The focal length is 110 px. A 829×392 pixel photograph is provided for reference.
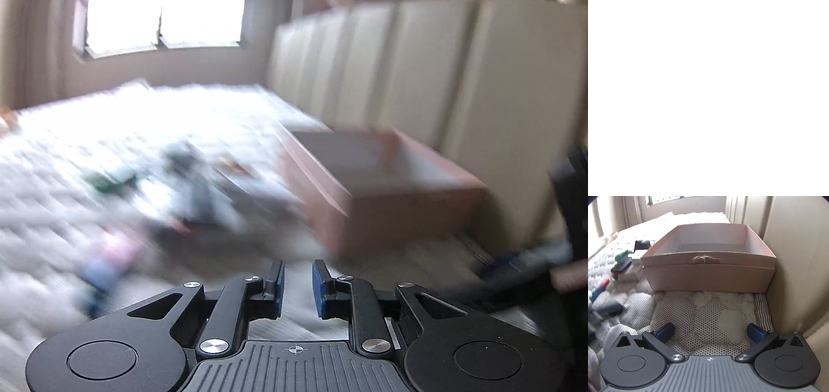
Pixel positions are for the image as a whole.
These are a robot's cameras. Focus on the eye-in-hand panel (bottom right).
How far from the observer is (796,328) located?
0.09m

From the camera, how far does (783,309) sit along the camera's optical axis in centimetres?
12.2

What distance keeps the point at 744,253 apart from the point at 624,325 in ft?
0.67

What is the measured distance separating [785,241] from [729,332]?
0.473 ft

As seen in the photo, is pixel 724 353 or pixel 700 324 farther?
pixel 700 324

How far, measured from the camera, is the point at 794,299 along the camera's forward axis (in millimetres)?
100

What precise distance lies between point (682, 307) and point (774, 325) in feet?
0.45

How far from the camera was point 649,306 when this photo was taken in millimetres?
168

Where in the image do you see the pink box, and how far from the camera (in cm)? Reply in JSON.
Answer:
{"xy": [708, 274], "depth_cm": 15.7}

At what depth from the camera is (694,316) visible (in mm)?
158

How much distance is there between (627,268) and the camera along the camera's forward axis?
0.681 feet

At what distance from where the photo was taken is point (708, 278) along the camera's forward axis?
163 millimetres

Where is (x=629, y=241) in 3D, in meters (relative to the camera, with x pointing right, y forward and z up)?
(-0.471, 0.467, 0.327)

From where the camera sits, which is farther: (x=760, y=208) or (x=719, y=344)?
(x=760, y=208)

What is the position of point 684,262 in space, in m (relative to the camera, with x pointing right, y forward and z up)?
(-0.034, 0.142, 0.047)

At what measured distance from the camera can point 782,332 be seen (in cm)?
11.6

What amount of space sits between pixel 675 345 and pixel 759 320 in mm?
120

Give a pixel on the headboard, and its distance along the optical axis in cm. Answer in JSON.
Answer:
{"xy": [798, 256], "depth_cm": 8.8}
